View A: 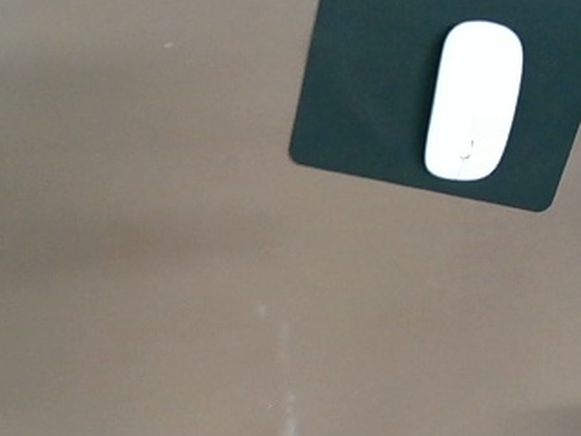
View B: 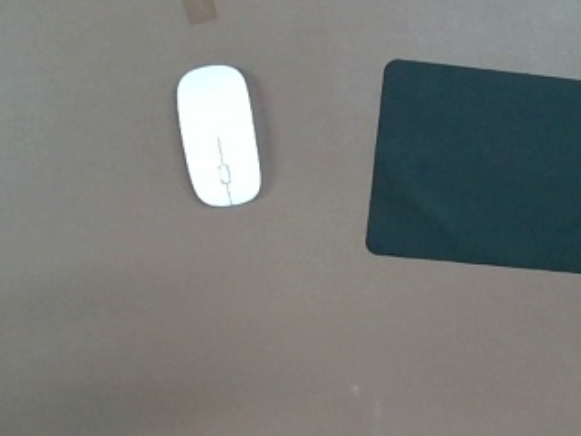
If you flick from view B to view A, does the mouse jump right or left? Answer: right
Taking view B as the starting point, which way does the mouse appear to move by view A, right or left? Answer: right
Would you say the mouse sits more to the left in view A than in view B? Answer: no
